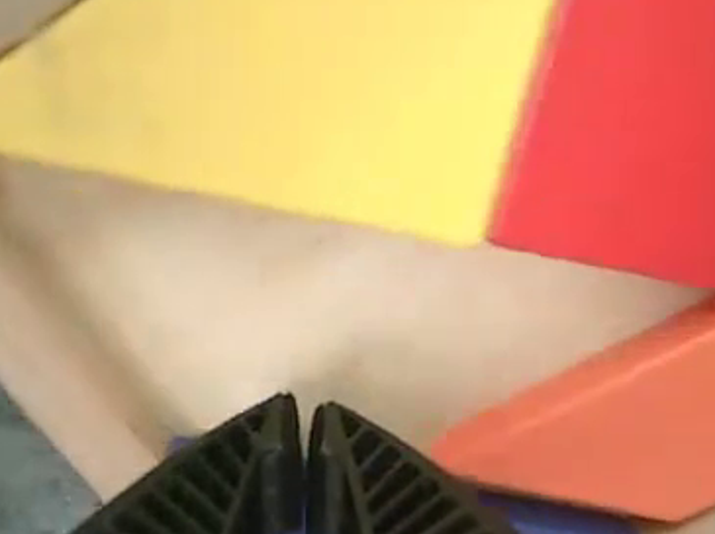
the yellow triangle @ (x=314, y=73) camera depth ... 10.1 centimetres
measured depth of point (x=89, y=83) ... 10.2 centimetres
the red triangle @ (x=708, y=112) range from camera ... 10.3 centimetres
